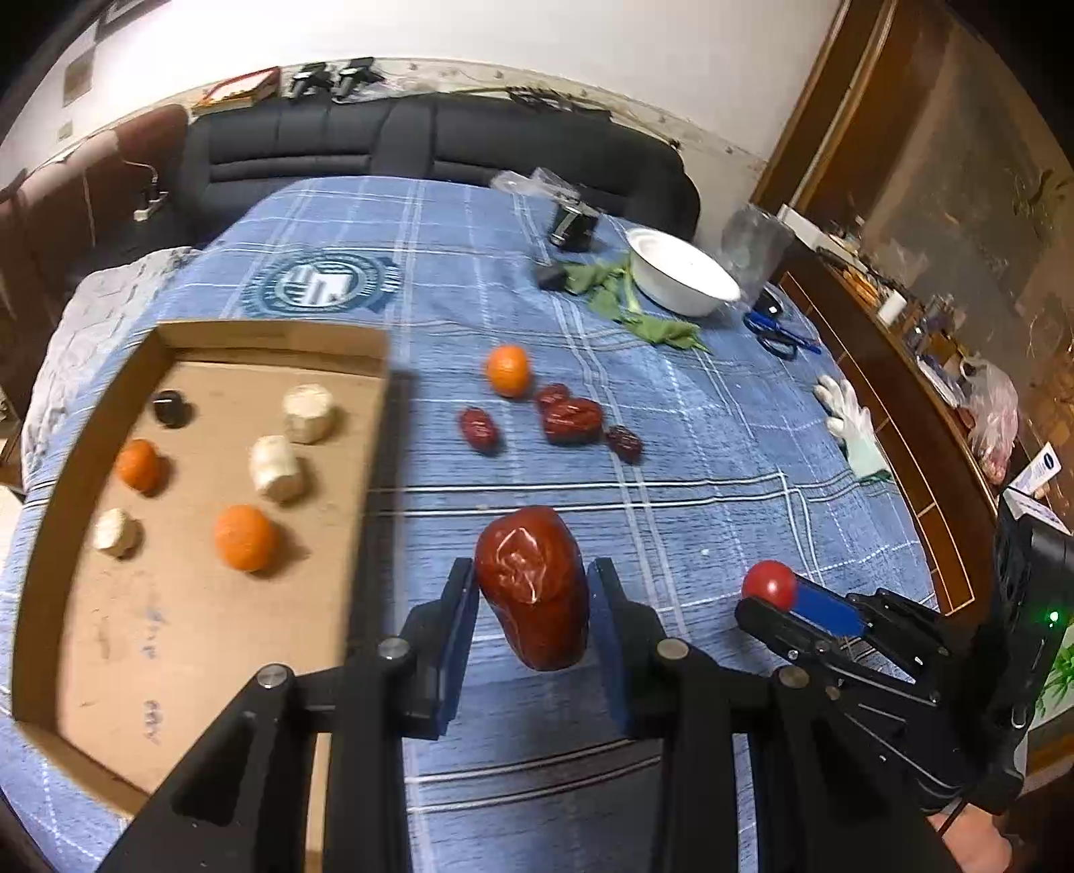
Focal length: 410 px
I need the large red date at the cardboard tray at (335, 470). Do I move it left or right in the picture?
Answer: Left
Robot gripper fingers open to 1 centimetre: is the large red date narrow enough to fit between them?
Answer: No
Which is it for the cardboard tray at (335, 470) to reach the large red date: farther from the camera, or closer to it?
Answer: Closer
